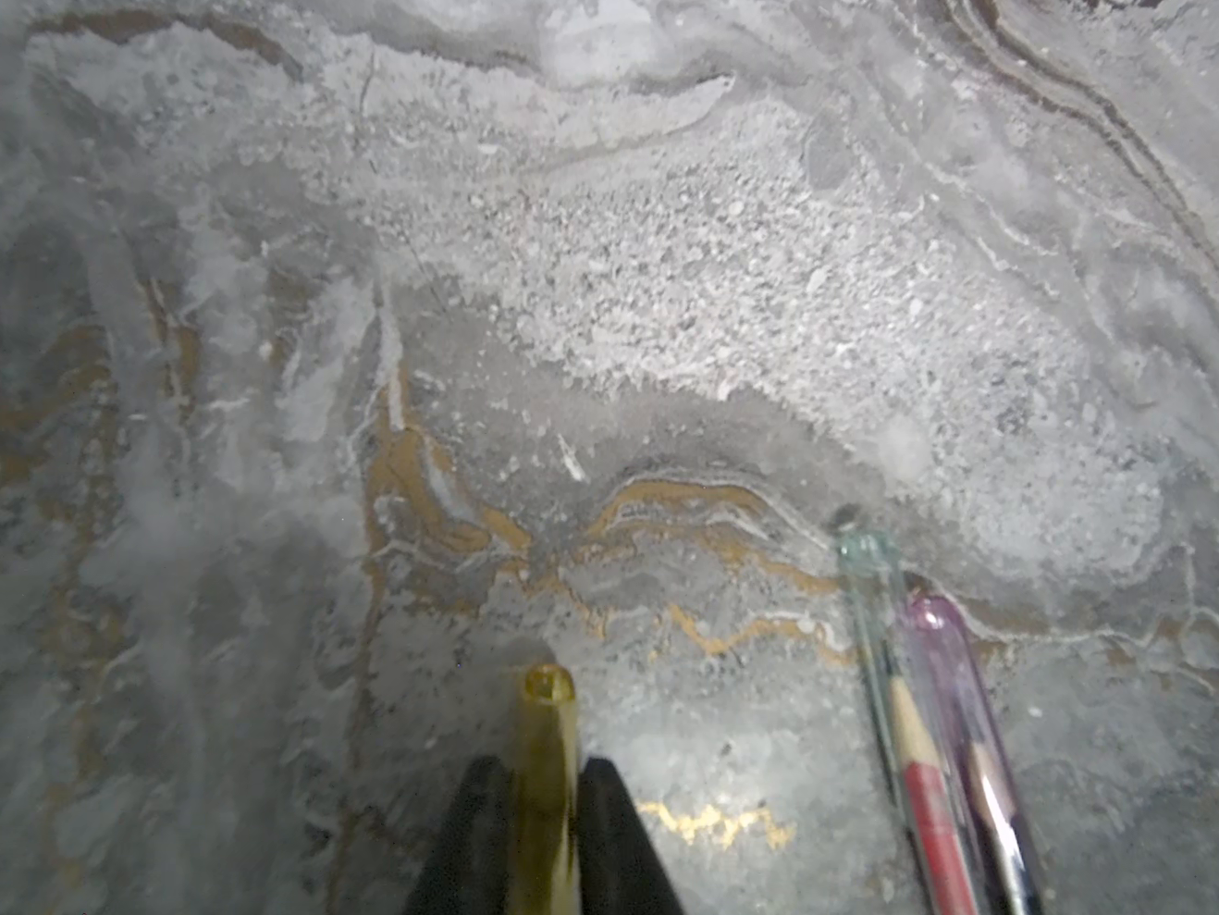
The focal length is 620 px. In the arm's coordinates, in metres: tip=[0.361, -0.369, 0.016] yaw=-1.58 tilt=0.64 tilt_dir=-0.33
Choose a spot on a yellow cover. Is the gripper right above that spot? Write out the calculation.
Yellow cover: pixel (546, 707)
Going straight down, the gripper lands at: (547, 801)
Offset right in the image ≈ -0.001 m
Offset up in the image ≈ 0.013 m
Image right, in the arm's axes = (cos(yaw), sin(yaw)) = (cos(-1.58), sin(-1.58)) = (-0.009, -1.000)
Image up, in the arm's axes = (-sin(yaw), cos(yaw)) = (1.000, -0.009)
Move = offset right × image right + offset up × image up = -0.001 × (-0.009, -1.000) + 0.013 × (1.000, -0.009) = (0.013, 0.001) m
Goal = tip + move = (0.361, -0.369) + (0.013, 0.001) = (0.374, -0.368) m
Distance to move = √(0.013² + 0.001²) = 0.013 m
Lined up (within 0.02 m)? 0.013 < 0.02, so yes
